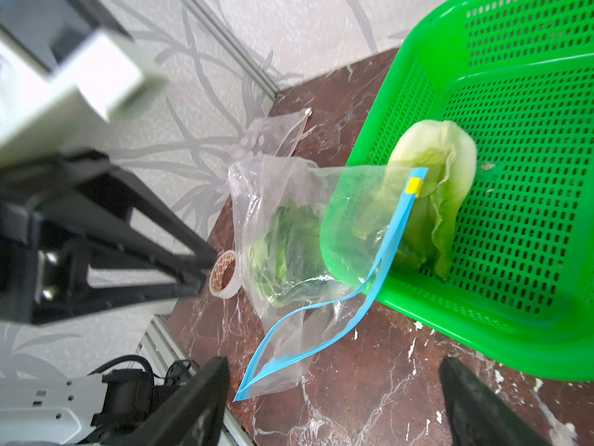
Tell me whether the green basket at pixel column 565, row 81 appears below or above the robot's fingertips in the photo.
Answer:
Above
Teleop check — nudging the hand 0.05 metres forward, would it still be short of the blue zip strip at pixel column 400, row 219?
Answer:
Yes
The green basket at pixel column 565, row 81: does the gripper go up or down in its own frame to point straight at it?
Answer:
Up
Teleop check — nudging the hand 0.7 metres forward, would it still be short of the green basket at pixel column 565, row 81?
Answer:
No
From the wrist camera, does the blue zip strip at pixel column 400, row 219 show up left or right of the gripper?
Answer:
Right
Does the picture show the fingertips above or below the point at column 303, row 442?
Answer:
Above
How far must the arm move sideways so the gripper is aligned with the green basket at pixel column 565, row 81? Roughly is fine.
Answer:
Right: 28 centimetres
